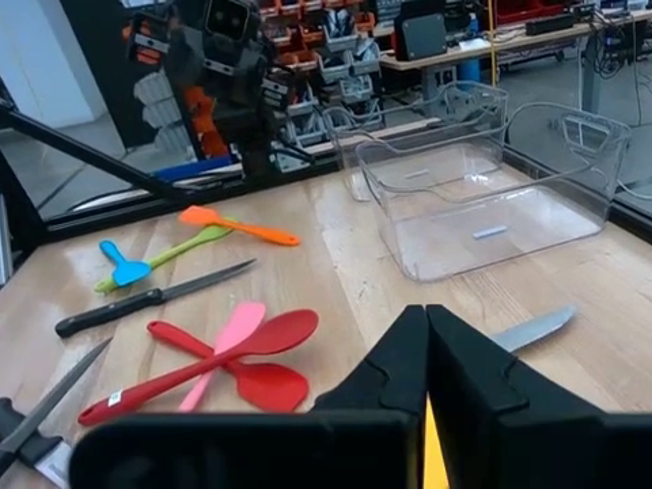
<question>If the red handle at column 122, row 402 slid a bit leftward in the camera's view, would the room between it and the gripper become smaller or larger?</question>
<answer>larger</answer>
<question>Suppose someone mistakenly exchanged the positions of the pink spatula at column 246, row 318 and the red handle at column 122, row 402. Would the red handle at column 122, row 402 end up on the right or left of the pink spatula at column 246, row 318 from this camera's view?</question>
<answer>right</answer>
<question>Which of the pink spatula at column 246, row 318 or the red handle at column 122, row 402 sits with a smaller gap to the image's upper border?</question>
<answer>the pink spatula</answer>
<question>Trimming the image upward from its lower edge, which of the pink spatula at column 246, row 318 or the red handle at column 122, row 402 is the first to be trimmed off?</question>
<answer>the red handle</answer>
